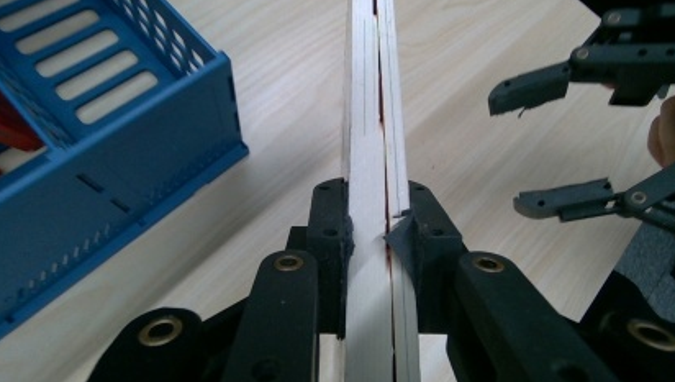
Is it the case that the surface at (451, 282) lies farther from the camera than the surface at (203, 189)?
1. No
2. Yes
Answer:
1
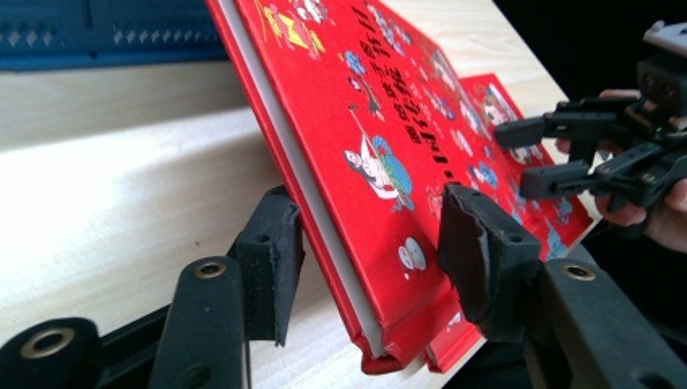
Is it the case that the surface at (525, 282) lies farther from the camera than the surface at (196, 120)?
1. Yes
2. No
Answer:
2
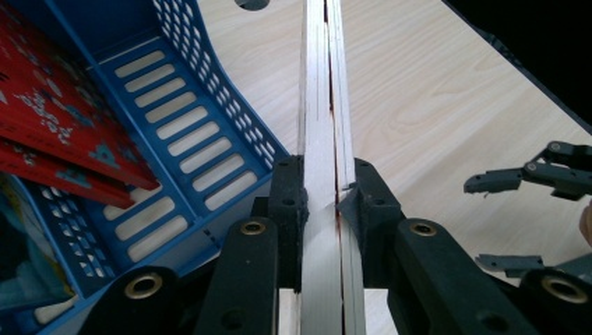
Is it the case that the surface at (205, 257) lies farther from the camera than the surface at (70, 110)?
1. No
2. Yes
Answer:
2
